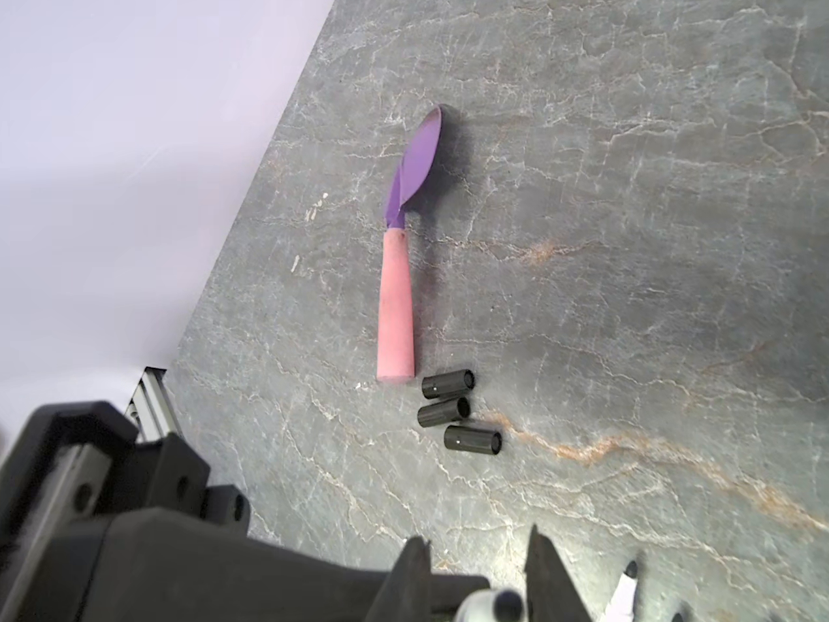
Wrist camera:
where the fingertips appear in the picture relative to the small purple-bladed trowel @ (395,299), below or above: Below.
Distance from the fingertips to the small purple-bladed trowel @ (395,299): 22 centimeters.
